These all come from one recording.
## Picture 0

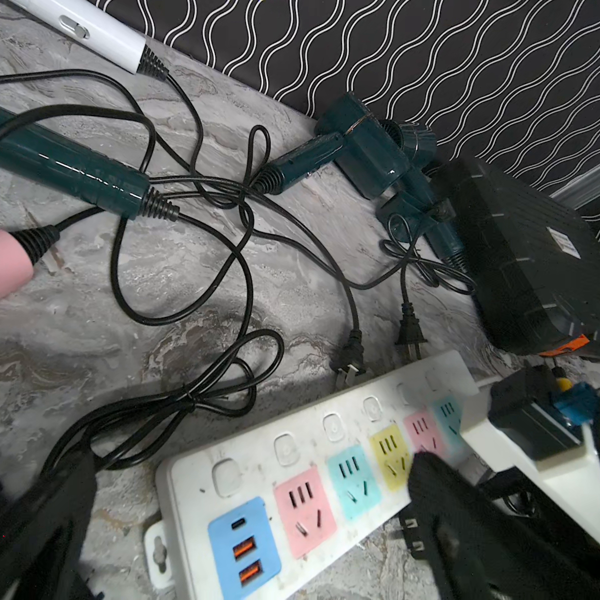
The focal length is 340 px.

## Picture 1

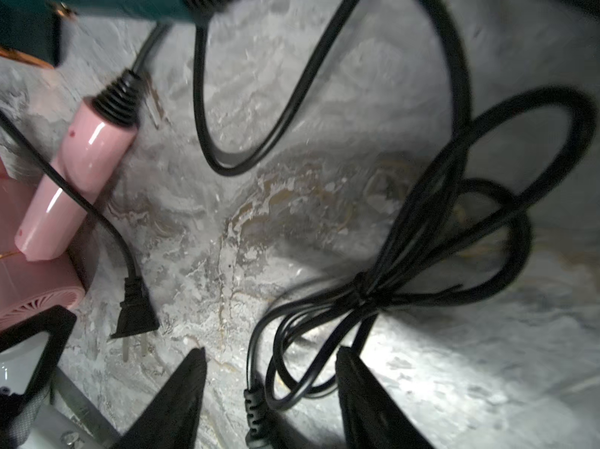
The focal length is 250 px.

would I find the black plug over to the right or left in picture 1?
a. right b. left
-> b.
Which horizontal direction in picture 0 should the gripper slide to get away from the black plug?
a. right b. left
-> b.
